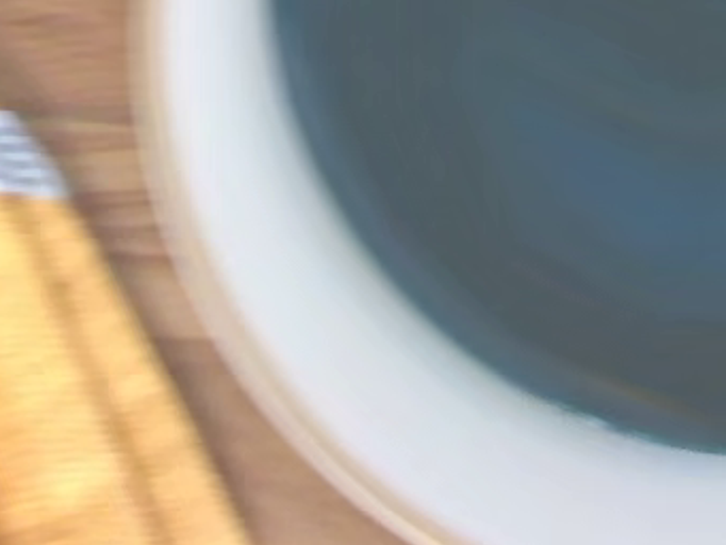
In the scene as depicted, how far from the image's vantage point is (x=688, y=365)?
29.6 cm

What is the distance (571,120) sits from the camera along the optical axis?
0.303 m

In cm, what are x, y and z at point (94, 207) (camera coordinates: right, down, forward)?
(-6.1, -1.5, 29.0)

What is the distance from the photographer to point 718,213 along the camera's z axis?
0.303 metres

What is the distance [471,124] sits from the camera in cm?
29.9

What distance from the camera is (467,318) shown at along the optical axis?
291mm

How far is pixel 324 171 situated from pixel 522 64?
53mm

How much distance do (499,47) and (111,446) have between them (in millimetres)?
128

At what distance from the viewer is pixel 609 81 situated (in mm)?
306

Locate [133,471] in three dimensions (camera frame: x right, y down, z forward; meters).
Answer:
(-0.049, 0.042, 0.267)

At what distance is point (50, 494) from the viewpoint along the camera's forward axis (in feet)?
0.848

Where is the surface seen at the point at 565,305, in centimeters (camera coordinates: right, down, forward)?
(4.6, 0.8, 29.5)

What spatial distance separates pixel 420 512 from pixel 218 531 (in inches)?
1.76

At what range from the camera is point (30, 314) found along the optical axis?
0.262 m

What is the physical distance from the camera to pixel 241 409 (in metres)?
0.288

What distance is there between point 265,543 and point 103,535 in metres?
0.040

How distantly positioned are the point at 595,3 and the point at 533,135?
35 millimetres

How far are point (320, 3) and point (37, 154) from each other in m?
0.074
